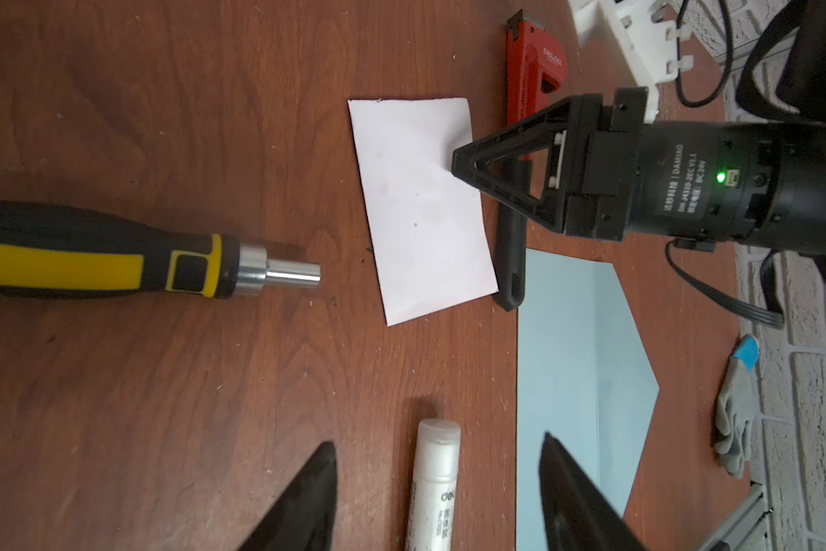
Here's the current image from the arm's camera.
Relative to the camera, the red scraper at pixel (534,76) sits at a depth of 11.6 inches.
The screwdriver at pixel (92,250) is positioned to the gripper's left.
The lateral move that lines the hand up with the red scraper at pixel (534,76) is 3.2 inches right.
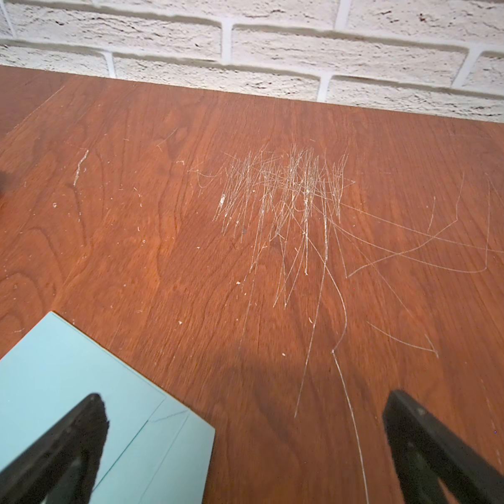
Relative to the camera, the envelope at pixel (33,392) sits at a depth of 6.1 inches.
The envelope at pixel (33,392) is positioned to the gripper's left.
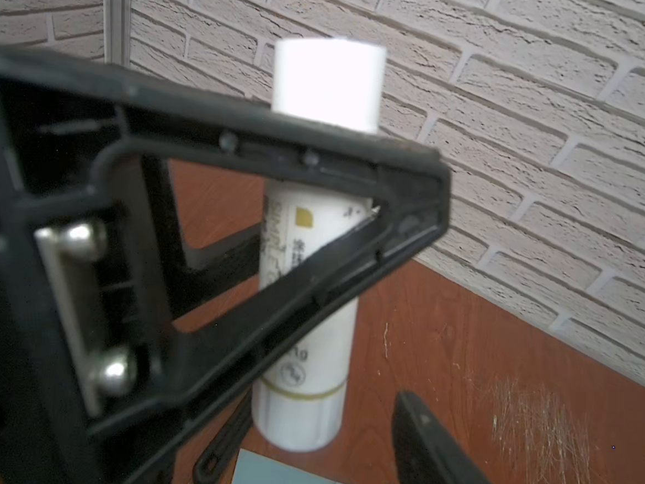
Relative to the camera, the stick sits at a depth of 3.4 inches.
